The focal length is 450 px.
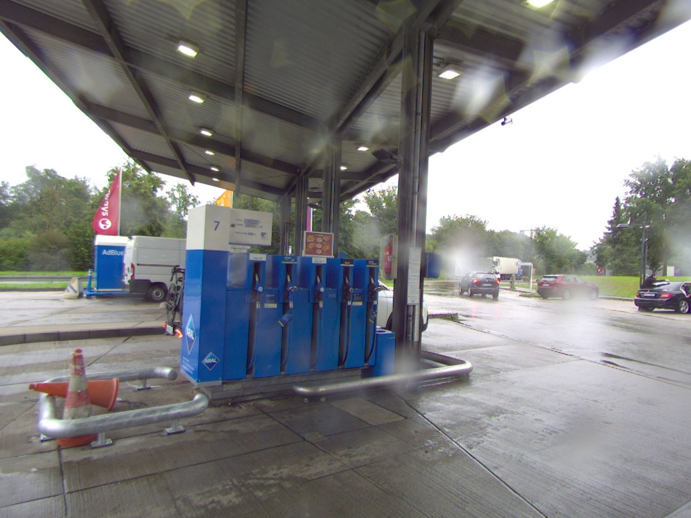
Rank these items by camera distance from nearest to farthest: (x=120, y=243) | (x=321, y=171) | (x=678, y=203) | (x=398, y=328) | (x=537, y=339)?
(x=398, y=328) → (x=537, y=339) → (x=321, y=171) → (x=120, y=243) → (x=678, y=203)

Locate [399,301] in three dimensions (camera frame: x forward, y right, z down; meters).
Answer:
(6.49, 0.77, 0.59)

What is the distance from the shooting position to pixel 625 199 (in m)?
51.8

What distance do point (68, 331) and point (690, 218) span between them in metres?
53.9

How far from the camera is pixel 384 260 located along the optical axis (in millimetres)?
6361

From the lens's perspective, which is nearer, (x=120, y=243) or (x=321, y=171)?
(x=321, y=171)

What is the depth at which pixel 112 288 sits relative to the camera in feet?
60.0

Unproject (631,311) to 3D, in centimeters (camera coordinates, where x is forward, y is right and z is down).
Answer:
(1782, 1118, 196)

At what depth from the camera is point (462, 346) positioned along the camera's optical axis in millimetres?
8326

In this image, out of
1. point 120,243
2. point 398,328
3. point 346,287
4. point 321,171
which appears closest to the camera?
point 346,287

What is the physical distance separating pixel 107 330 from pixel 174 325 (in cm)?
512

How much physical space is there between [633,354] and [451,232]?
70086 millimetres

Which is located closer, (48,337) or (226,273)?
(226,273)

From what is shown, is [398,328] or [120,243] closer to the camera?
[398,328]

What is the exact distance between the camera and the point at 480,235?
78362 mm

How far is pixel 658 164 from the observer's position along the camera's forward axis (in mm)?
50222

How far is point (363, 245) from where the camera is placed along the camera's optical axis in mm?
58758

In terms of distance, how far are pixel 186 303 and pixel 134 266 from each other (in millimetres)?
13426

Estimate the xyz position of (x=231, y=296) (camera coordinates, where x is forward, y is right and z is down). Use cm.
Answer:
(474, -122, 38)

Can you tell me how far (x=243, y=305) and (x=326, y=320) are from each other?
1.09 meters

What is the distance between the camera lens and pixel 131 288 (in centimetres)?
1651

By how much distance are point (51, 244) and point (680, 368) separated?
139ft

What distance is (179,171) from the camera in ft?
79.6
